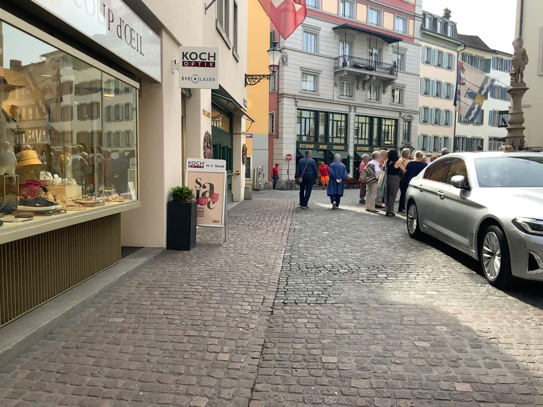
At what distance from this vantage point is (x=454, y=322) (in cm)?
364

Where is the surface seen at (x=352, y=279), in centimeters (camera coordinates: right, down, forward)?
(94, 84, 496)

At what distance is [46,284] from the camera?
3.77m

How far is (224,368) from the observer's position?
2.95 metres

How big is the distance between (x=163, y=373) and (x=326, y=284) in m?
2.39

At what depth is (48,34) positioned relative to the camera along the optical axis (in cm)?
359

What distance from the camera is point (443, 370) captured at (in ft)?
9.25

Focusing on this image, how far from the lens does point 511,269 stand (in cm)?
436

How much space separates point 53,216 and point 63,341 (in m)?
0.98

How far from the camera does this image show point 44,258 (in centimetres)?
367

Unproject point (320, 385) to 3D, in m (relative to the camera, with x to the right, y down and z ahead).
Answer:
(0.32, 1.10, 2.73)

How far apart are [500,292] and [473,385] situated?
210 centimetres

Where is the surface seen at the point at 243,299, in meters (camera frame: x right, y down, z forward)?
(-0.22, 0.93, 4.39)

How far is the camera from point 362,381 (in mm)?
2744

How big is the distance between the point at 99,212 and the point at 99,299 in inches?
32.0

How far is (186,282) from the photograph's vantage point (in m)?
4.88

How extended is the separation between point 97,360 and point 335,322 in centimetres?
185
